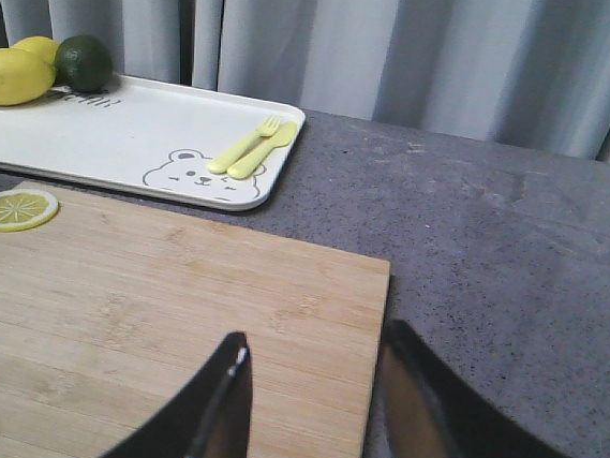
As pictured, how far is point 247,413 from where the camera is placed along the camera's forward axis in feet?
0.33

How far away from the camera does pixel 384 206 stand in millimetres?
533

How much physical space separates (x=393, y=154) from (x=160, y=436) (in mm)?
591

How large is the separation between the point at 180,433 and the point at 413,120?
27.76 inches

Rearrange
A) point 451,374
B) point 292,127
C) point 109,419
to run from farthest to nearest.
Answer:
point 292,127, point 109,419, point 451,374

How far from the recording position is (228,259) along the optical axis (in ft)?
1.33

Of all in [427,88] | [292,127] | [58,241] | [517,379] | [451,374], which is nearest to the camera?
[451,374]

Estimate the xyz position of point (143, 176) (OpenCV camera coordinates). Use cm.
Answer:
(-15.8, -5.1, 51.7)

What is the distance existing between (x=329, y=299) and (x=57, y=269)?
193 mm

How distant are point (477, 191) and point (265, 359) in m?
0.36

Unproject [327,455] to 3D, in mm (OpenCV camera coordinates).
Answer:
(12, 118, 278)

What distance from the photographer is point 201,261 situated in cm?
40.0

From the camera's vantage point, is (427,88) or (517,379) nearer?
(517,379)

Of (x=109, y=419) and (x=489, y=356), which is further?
(x=489, y=356)

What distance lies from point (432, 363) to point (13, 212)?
412 millimetres

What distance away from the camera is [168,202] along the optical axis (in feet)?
1.61

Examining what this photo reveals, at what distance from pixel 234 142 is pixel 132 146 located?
11.1cm

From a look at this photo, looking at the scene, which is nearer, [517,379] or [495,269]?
[517,379]

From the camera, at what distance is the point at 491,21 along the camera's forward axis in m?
0.65

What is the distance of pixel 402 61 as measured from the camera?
2.289ft

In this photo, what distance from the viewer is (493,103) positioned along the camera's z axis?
694 mm

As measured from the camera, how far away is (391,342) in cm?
10.3

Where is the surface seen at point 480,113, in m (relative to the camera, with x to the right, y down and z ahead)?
(0.235, -0.155, 0.705)
